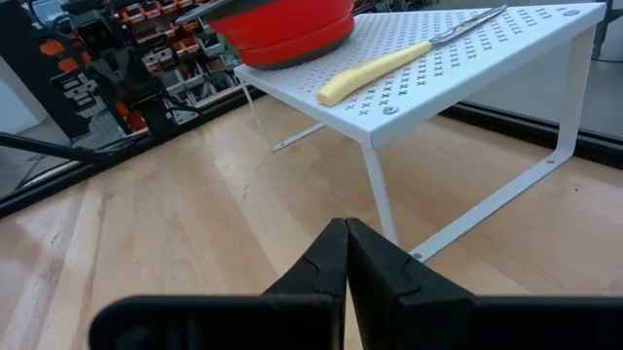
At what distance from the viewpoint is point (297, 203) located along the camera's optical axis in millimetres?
372

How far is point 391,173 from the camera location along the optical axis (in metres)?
0.365

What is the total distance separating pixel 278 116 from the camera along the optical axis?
0.615 meters

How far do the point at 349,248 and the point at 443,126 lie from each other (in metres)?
0.375

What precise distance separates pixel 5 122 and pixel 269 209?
18.677 ft

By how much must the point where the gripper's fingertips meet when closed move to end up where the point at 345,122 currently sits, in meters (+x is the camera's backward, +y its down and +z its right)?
(-0.090, -0.053, 0.010)

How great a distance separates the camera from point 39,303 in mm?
362

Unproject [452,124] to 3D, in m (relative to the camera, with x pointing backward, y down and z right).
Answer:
(-0.410, -0.069, 0.183)

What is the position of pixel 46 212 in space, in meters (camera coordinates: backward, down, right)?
(-0.577, 0.065, -0.497)

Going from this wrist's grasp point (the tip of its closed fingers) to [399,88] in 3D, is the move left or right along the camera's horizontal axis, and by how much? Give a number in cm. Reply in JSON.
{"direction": "right", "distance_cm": 4.8}

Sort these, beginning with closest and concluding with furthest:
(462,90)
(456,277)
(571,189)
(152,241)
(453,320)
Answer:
(453,320) < (462,90) < (456,277) < (571,189) < (152,241)

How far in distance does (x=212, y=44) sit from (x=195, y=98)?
1.319 ft

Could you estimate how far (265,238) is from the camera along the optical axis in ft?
1.113

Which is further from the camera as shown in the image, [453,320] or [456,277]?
[456,277]

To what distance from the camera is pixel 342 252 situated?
0.077m

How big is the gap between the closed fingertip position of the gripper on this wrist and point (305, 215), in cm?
24.4

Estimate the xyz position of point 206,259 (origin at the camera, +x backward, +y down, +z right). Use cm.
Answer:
(-34.0, 8.9, -11.5)

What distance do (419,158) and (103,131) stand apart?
2999 millimetres

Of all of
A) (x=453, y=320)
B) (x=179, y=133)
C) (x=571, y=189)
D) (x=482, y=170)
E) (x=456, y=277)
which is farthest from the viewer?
(x=179, y=133)

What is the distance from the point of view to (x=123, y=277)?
0.357 meters

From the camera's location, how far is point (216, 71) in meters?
2.299

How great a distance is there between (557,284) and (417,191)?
0.469 ft

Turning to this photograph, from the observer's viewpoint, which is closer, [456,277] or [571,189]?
[456,277]

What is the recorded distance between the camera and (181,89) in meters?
2.173

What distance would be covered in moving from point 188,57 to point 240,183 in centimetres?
207.8

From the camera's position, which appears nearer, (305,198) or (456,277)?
(456,277)

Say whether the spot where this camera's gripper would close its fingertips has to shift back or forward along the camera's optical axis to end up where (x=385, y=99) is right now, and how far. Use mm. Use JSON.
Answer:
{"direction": "forward", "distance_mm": 93}
